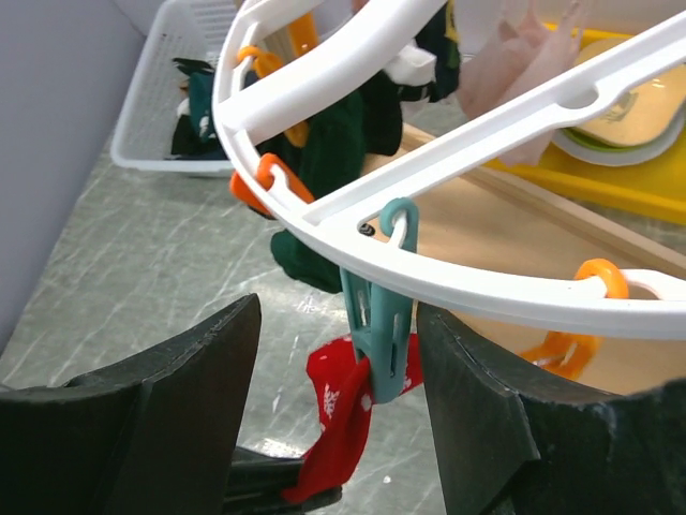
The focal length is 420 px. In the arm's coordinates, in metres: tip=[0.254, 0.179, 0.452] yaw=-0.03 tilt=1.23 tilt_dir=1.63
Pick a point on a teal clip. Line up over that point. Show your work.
Teal clip: at (378, 333)
Spot straight below the gripper: (344, 313)
Error right in the picture ≈ 0.013 m
Error up in the picture ≈ -0.009 m
Picture right, in the arm's axes = (cos(yaw), sin(yaw)) = (cos(-0.03), sin(-0.03)) = (1.000, -0.030)
Picture up, in the arm's axes = (-sin(yaw), cos(yaw)) = (0.030, 1.000)
Move = error right · picture right + error up · picture up = 0.013 · (1.000, -0.030) + (-0.009) · (0.030, 1.000) = (0.013, -0.009) m
Goal = tip + move = (0.254, 0.179) + (0.013, -0.009) = (0.267, 0.170) m
Length of the move = √(0.013² + (-0.009)²) = 0.016 m
Lined up to begin with (within 0.02 m)? 0.016 < 0.02, so yes
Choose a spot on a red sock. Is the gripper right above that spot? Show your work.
Red sock: at (345, 413)
Spot straight below the gripper: (344, 313)
Error right in the picture ≈ 0.000 m
Error up in the picture ≈ -0.036 m
Picture right, in the arm's axes = (cos(yaw), sin(yaw)) = (cos(-0.03), sin(-0.03)) = (1.000, -0.030)
Picture up, in the arm's axes = (-sin(yaw), cos(yaw)) = (0.030, 1.000)
Move = error right · picture right + error up · picture up = 0.000 · (1.000, -0.030) + (-0.036) · (0.030, 1.000) = (-0.001, -0.036) m
Goal = tip + move = (0.254, 0.179) + (-0.001, -0.036) = (0.253, 0.143) m
Length of the move = √((-0.001)² + (-0.036)²) = 0.036 m
Lined up (within 0.02 m)? 0.036 ≥ 0.02, so no
